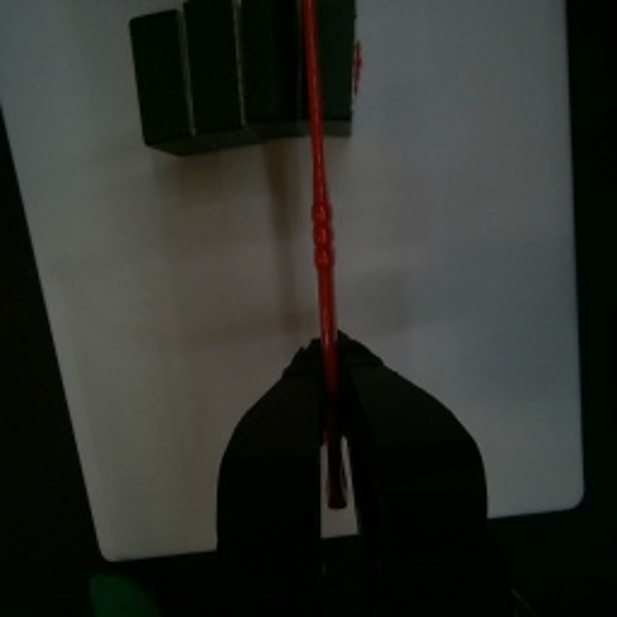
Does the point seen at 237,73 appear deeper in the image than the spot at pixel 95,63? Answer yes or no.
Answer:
no
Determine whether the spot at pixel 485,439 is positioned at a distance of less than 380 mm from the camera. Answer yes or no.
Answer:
yes
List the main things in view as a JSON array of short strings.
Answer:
["black gripper", "thin red stick-like utensil", "dark green blocks", "white board", "dark surface"]
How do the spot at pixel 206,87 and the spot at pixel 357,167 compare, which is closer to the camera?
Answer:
The spot at pixel 206,87 is nearer.
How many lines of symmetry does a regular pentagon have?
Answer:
Five lines
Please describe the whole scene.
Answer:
A black gripper holds a thin red utensil over a white board with rounded corners. A row of dark green block-like pieces sits at the top of the board, and the utensil reaches over them. The lighting is dim and the area around the board is very dark.
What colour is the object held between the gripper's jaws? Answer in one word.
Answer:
Red
